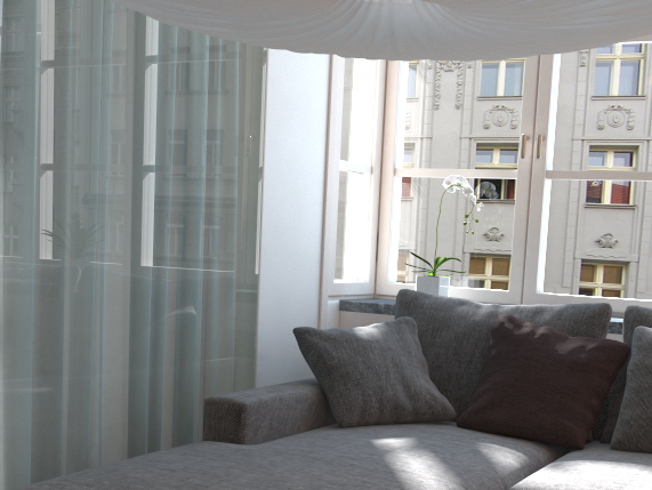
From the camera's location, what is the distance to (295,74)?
3895 mm

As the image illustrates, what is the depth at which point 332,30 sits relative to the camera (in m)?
2.08

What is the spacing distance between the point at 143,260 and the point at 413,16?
1.42 metres

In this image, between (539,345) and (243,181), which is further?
(243,181)

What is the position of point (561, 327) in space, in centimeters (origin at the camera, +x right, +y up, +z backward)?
(82, -28, -349)

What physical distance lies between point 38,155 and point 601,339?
1864 mm

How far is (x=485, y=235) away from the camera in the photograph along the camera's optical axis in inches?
2511

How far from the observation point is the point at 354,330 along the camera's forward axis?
3.56 metres

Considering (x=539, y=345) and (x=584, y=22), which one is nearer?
(x=584, y=22)

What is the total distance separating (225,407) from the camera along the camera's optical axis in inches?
120

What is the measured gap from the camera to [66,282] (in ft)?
9.41

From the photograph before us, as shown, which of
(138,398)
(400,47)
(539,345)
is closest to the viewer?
(400,47)

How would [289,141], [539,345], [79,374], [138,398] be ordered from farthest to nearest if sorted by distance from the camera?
[289,141] → [539,345] → [138,398] → [79,374]

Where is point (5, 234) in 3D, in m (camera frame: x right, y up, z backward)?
(-0.83, 0.02, -2.67)

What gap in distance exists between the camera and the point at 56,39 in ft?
9.27

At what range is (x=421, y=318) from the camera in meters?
3.74

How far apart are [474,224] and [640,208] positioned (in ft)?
34.3

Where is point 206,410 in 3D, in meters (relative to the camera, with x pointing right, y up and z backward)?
(-0.37, -0.51, -3.08)

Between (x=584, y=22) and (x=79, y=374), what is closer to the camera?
(x=584, y=22)

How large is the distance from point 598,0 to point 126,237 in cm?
175

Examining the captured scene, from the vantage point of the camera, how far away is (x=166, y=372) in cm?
326

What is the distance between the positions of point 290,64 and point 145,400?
1.41m

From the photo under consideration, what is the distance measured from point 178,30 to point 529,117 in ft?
5.26
